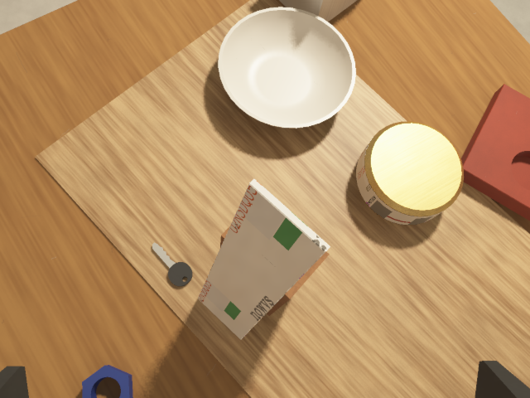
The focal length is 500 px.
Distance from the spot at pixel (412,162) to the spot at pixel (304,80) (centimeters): 12.6 centimetres
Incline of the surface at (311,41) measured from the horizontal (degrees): 43°
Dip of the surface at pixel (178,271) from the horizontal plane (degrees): 0°
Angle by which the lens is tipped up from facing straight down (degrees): 19°
